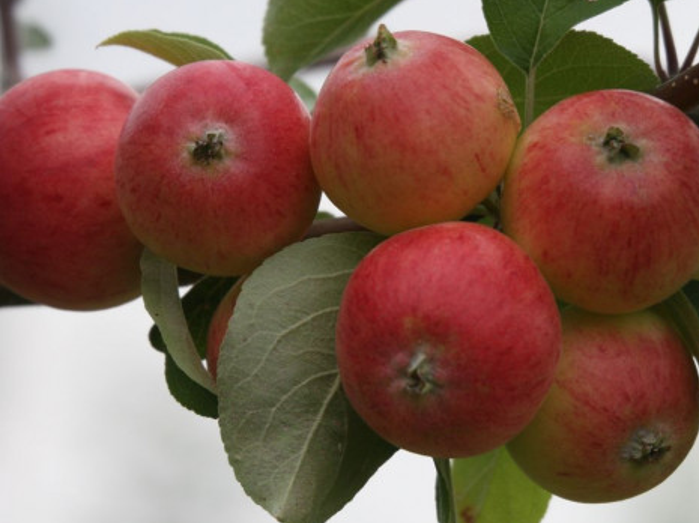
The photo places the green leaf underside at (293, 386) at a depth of 53.1 cm.
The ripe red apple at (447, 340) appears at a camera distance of 48.8 cm.
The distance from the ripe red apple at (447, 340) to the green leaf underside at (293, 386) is 6.1 cm.
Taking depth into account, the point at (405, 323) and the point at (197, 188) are 7.6 cm apart.
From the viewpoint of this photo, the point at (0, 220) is 58.7 cm away.
